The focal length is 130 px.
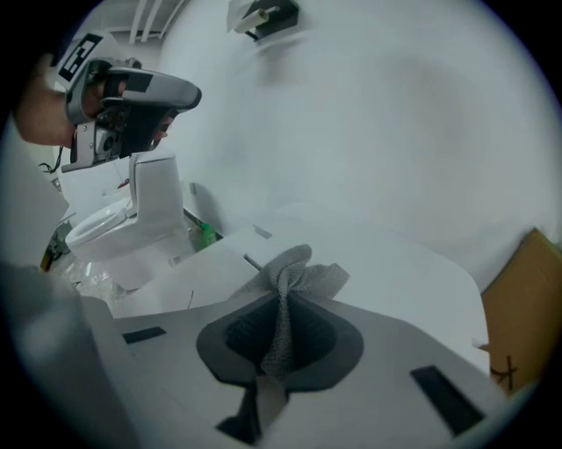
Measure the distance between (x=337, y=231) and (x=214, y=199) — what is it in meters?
0.736

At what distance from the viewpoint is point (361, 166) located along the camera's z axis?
0.275m

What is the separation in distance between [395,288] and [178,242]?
904 mm

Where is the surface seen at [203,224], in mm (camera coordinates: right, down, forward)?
(-493, -7, 744)

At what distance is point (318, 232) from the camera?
20.7 centimetres

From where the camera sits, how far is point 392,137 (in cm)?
20.7

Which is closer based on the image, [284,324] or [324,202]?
[284,324]

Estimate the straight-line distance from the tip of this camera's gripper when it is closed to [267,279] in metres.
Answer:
0.011

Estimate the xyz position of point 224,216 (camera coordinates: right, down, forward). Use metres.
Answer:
(-0.345, -0.057, 0.734)

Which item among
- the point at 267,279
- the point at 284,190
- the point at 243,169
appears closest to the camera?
the point at 267,279

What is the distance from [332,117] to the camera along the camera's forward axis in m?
0.261

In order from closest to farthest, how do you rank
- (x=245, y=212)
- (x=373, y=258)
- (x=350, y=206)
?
(x=373, y=258) → (x=350, y=206) → (x=245, y=212)

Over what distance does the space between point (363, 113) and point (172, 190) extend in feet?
2.432

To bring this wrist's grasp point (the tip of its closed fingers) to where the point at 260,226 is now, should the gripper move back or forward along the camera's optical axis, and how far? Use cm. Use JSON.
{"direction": "forward", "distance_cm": 10.9}

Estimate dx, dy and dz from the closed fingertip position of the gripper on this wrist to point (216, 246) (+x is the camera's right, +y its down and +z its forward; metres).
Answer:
(-0.086, -0.024, 0.065)

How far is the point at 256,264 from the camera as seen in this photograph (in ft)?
0.498

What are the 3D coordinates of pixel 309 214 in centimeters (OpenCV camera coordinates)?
(5.1, -2.3, 25.6)

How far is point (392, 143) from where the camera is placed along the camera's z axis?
0.213 metres

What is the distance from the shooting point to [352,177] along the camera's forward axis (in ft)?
0.979

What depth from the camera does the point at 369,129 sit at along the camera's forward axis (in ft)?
0.751

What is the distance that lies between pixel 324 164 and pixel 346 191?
3.63 inches

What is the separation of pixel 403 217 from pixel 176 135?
4.595 ft

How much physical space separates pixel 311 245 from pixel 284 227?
56 mm

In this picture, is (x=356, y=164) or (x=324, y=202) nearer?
(x=356, y=164)

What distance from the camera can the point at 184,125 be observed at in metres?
0.646

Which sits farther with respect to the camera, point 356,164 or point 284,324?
point 356,164

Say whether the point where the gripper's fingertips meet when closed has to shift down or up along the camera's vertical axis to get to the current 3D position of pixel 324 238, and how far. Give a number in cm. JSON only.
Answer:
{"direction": "up", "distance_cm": 3.3}
